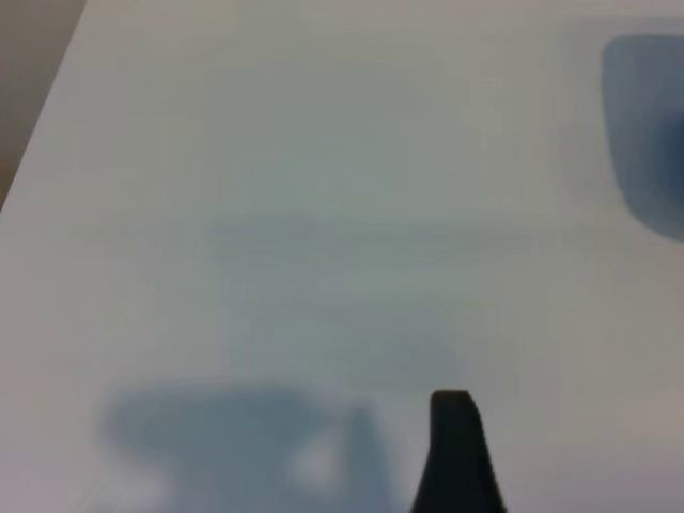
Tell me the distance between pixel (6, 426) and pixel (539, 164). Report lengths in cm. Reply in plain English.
They're about 28.2cm apart.
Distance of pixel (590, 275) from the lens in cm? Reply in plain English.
26.7cm.
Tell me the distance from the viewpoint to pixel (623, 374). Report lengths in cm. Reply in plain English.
Somewhere near 24.2cm.
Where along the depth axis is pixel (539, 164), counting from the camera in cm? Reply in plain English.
30.1cm.
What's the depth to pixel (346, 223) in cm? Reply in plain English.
That's 28.1cm.
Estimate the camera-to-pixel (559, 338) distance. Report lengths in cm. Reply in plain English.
That's 25.0cm.
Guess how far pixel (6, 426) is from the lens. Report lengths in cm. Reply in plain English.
Close to 23.1cm.
